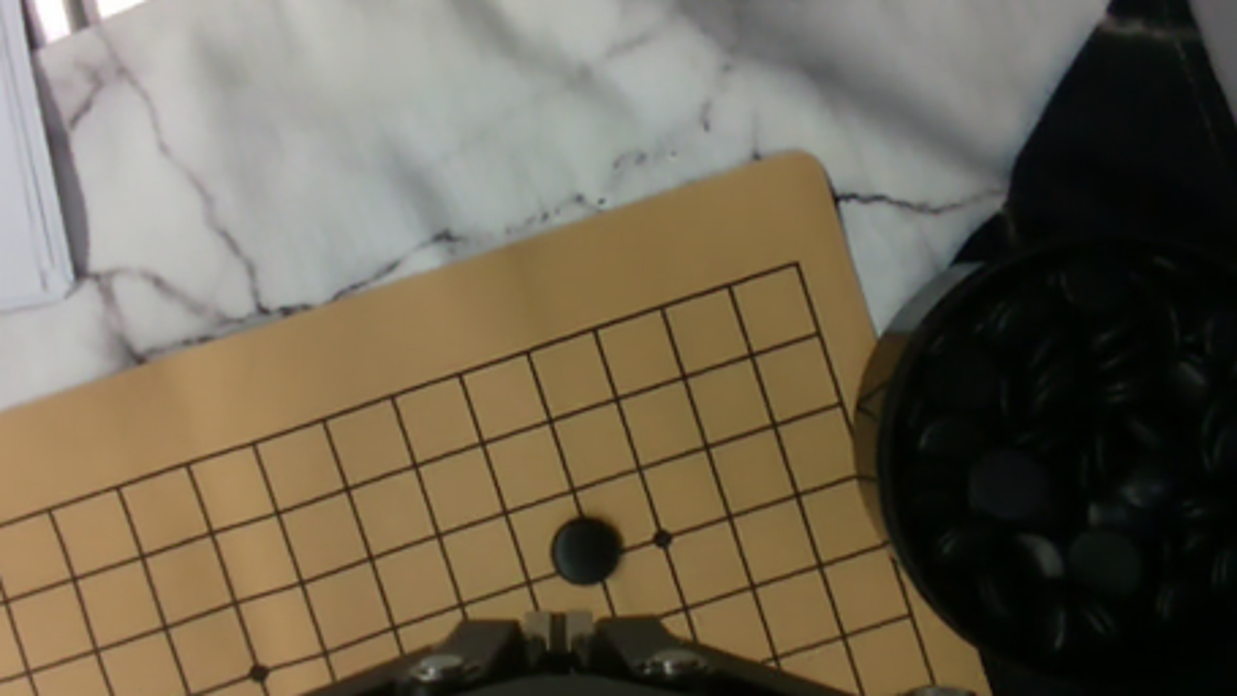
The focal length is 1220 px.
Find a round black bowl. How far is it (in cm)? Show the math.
Pixel: (1107, 441)
Endpoints: (1073, 246), (1145, 673)
Size in pixels = sqrt((1145 - 1073)^2 + (673 - 246)^2) = 433 px
Real size: about 12.4 cm
Distance from the camera = focal length * real size / size in pixels = 1220 * 12.4 / 433 = 34.9 cm
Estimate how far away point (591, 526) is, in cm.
39.0
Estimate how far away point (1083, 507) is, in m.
0.356
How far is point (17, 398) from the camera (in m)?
0.387
